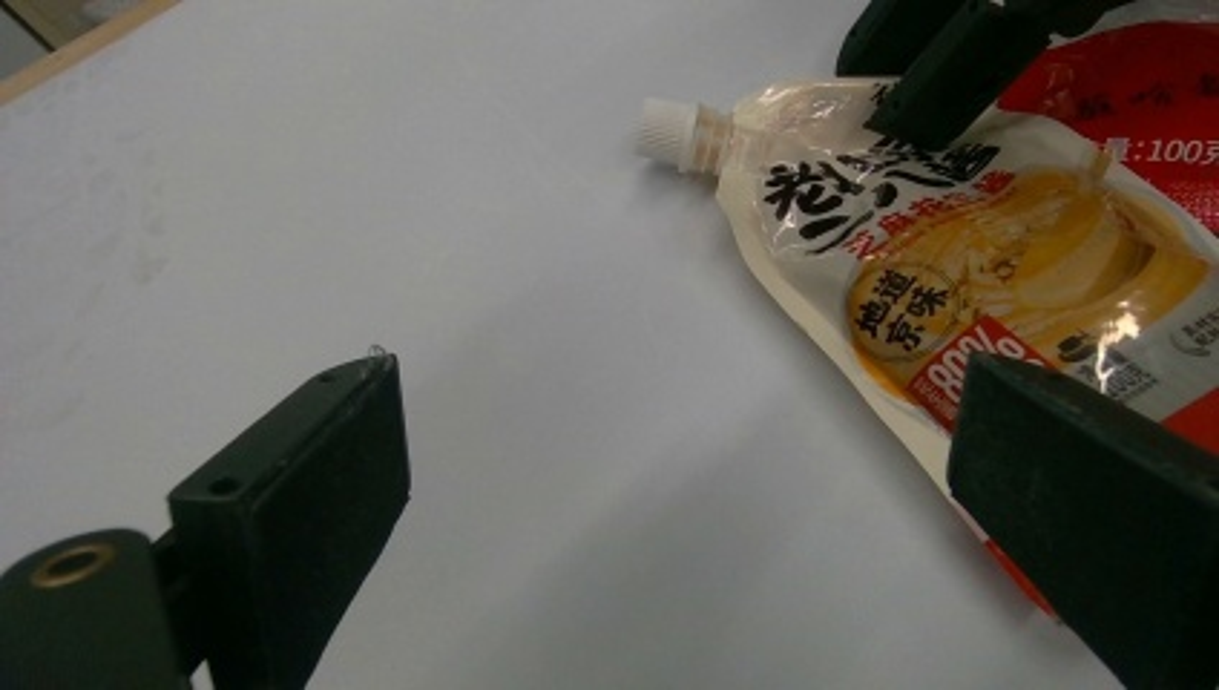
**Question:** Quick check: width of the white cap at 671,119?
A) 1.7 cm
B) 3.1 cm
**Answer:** A) 1.7 cm

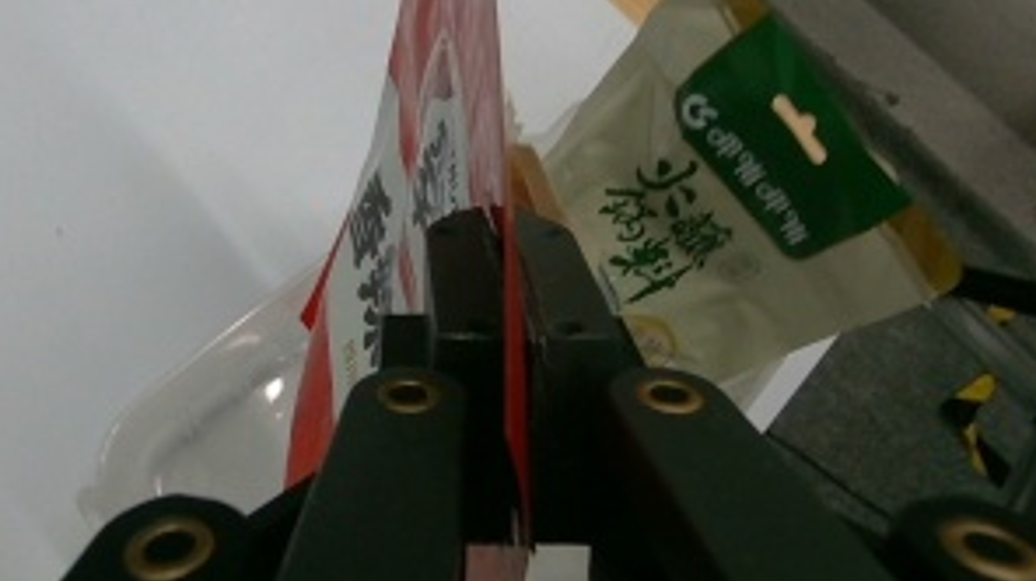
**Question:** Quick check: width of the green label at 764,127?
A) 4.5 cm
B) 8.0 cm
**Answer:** A) 4.5 cm

